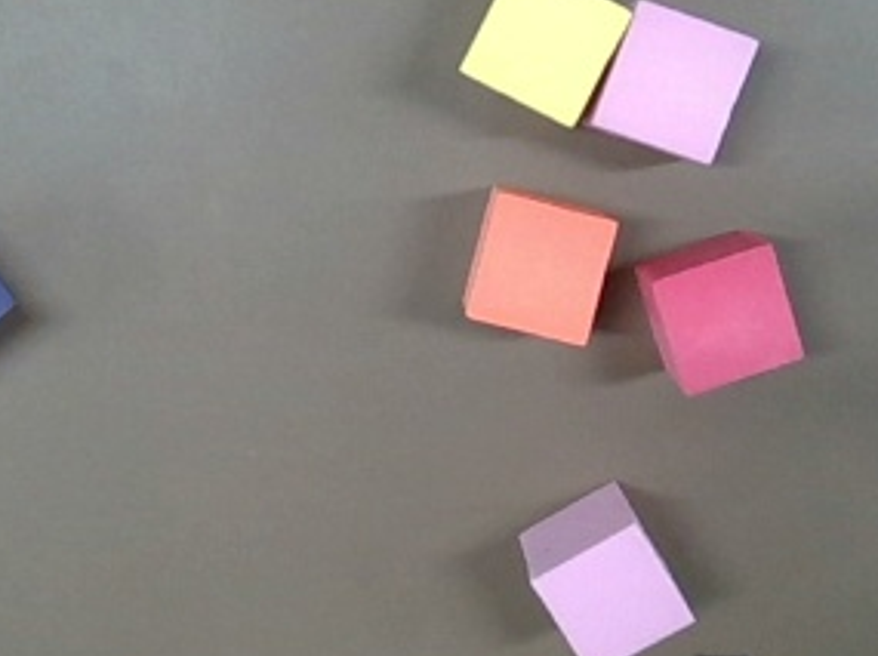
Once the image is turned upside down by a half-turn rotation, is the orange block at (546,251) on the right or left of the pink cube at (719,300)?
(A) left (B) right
(B)
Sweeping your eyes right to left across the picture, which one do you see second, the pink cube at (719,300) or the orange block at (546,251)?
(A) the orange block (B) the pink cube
(A)
